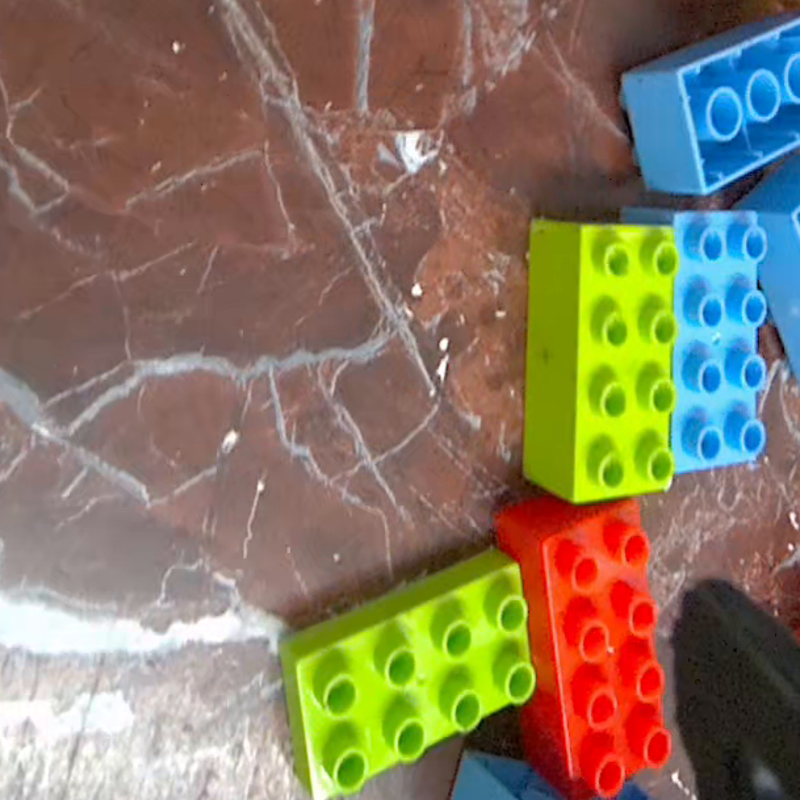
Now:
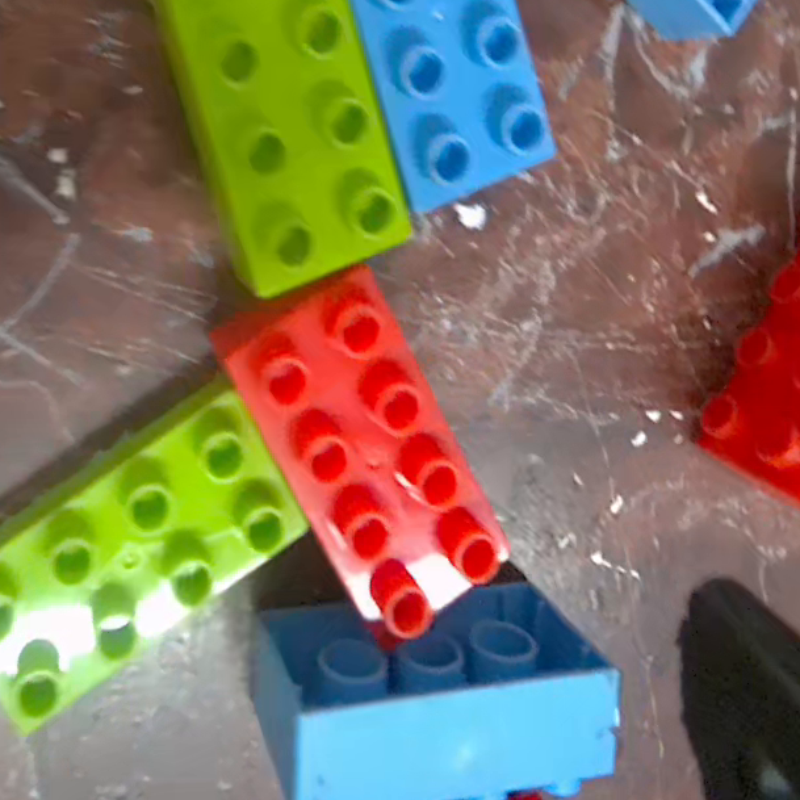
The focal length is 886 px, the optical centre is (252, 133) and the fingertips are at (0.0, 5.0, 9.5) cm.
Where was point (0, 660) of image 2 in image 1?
[320, 731]
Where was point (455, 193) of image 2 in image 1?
[699, 467]
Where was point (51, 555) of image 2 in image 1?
[388, 654]
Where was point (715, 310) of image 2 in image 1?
[783, 603]
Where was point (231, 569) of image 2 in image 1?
[485, 706]
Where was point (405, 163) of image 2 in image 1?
[675, 435]
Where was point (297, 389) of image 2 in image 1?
[588, 577]
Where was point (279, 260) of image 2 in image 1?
[601, 479]
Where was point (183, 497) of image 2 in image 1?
[477, 637]
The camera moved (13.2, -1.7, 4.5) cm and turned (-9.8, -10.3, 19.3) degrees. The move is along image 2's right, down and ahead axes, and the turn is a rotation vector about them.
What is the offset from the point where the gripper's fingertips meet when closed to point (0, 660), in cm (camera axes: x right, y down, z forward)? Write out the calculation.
Same point in image 1: (320, 731)
Lens distortion: small
Corrected for the turn = (320, 731) rotated by (9.8, 10.3, -19.3) degrees = (632, 478)
Parallax in x = 632 - 0 = 632 px
Pixels from centre = 632 - 252 = 380 px
Depth = (focal length · move right - pixels from centre · move ahead) / parallax = (886 · 13.2 - 380 · 4.5) / 632 = (11695.2 - 1710) / 632 = 9985.2 / 632 = 15.8 cm
Right of the camera ≈ -4.5 cm
Down from the camera ≈ 8.8 cm
From the fingertips = (right, down, depth) - fingertips = (-4.5, 8.8, 15.8) - (0.0, 5.0, 9.5) = (-4.5, 3.8, 6.3) cm
Between the fingers? no
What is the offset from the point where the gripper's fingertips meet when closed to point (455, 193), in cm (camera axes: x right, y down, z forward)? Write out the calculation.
Same point in image 1: (699, 467)
Lens distortion: small
Corrected for the turn = (699, 467) rotated by (9.8, 10.3, -19.3) degrees = (969, 130)
Parallax in x = 969 - 455 = 514 px
Pixels from centre = 969 - 252 = 717 px
Depth = (focal length · move right - pixels from centre · move ahead) / parallax = (886 · 13.2 - 717 · 4.5) / 514 = (11695.2 - 3226.5) / 514 = 8468.7 / 514 = 16.5 cm
Right of the camera = (x - centre x) · depth / focal length = (455 - 252) · 16.5 / 886 = 3.8 cm
Down from the camera = (y - centre y) · depth / focal length = (193 - 133) · 16.5 / 886 = 1.1 cm
From the fingertips = (right, down, depth) - fingertips = (3.8, 1.1, 16.5) - (0.0, 5.0, 9.5) = (3.8, -3.9, 7.0) cm
Between the fingers? no
